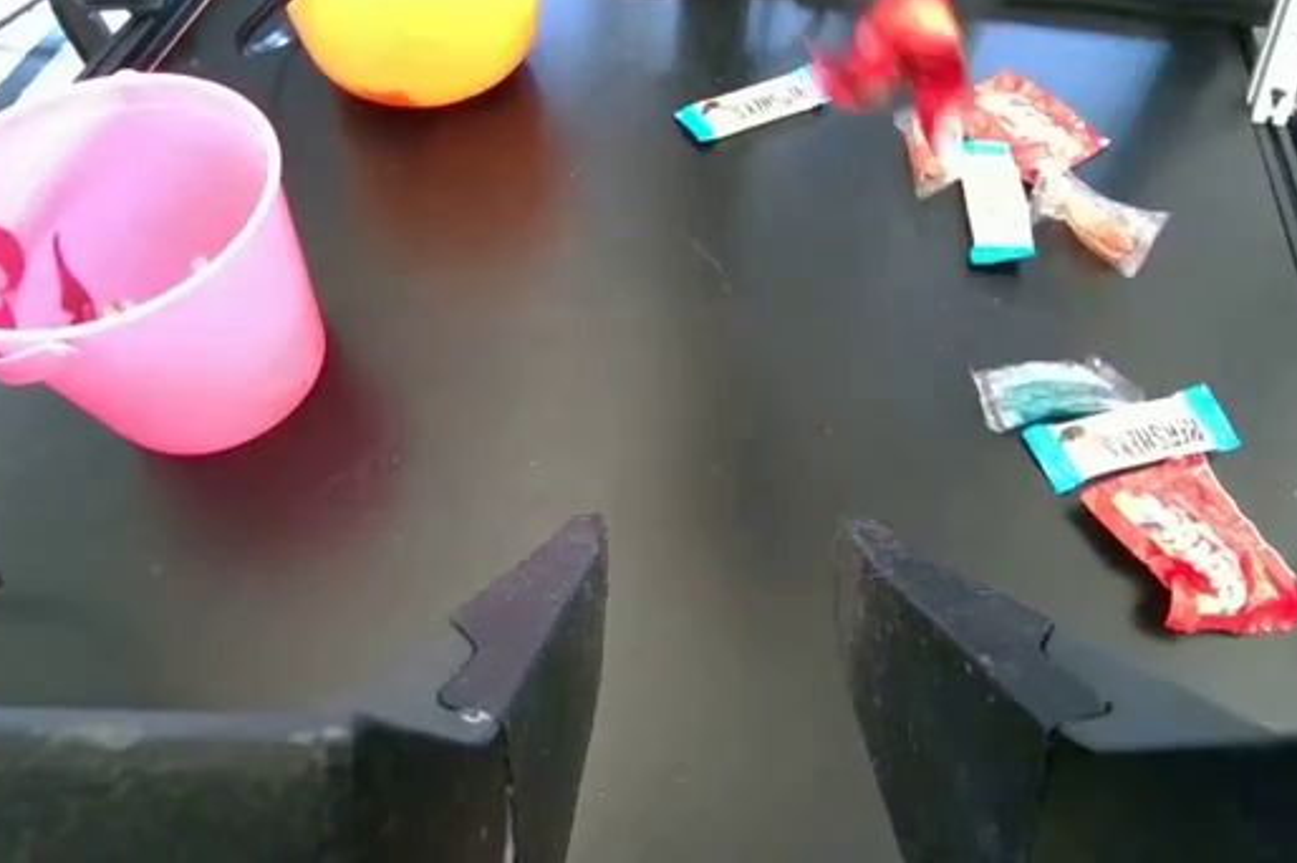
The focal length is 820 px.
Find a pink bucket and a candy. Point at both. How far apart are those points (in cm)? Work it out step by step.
Pink bucket: at (97, 261), depth ≈ 39.7 cm
Candy: at (1169, 510), depth ≈ 35.7 cm
Gap across the image ≈ 51.2 cm
Depth gap = 39.7 − 35.7 = 4.0 cm
Total distance = √(gap across the image² + depth gap²) = √(51.2² + 4.0²) = 51.4 cm
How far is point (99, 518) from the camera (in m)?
0.373
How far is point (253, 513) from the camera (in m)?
0.374
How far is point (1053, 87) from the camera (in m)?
0.528
